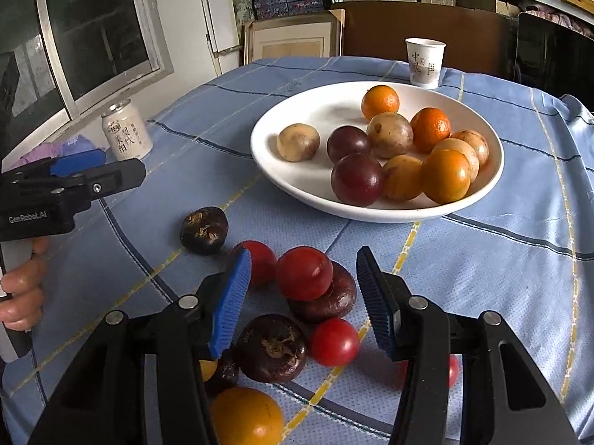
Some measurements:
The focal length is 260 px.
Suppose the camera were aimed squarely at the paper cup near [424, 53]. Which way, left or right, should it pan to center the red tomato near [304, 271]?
left

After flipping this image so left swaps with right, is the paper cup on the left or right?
left

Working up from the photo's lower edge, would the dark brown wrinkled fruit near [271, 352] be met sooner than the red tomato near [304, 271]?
yes

